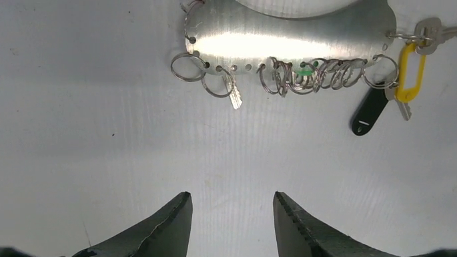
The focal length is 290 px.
Input: Roughly how long would you say the yellow key at (409, 78) is? Tell me briefly.
Output: Roughly 47 millimeters at its longest.
Input: Work out how far the plain silver key at (430, 28) is from the camera's viewpoint. Tell me briefly.
Output: Estimated at 219 millimeters.
